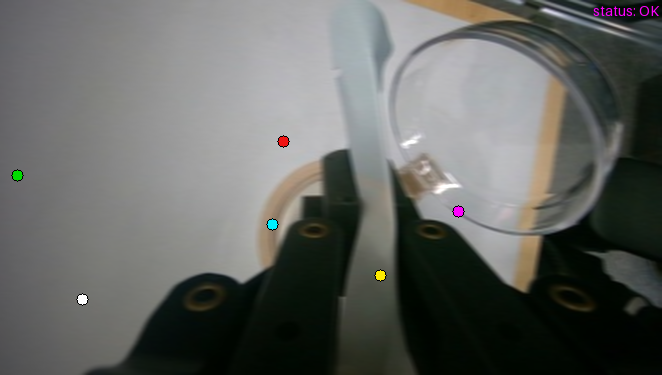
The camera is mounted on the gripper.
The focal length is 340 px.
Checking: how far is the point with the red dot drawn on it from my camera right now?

about 10.5 inches

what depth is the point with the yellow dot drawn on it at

about 3.2 inches

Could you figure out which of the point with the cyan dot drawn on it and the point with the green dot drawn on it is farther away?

the point with the green dot drawn on it

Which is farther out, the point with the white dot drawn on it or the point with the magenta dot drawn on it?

the point with the white dot drawn on it

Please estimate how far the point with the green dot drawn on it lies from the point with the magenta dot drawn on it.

about 11.8 inches

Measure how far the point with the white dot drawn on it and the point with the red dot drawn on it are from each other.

about 7.1 inches

